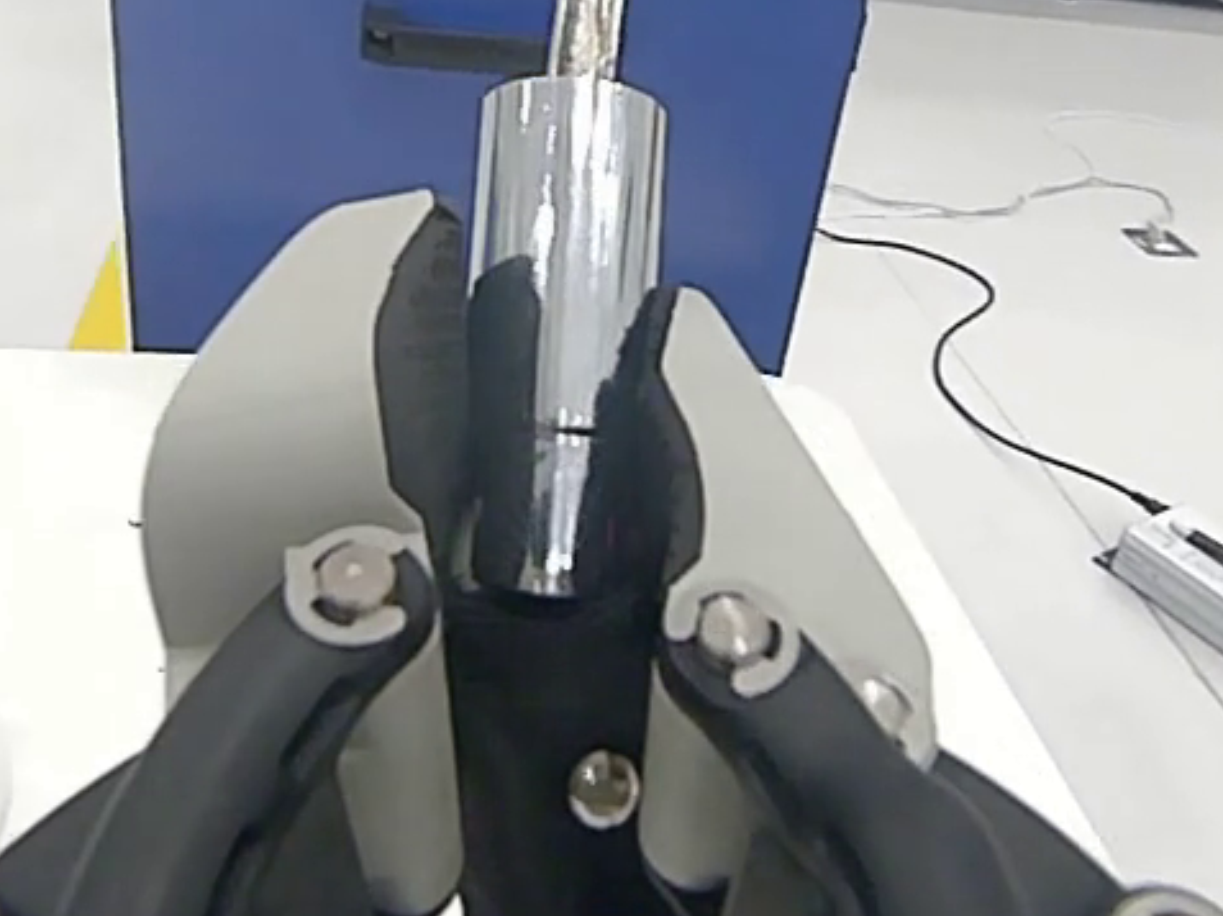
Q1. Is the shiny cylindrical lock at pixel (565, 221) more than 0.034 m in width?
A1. No

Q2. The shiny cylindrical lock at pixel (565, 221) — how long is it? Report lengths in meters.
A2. 0.05 m

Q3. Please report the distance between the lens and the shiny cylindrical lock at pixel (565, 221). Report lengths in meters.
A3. 0.12 m

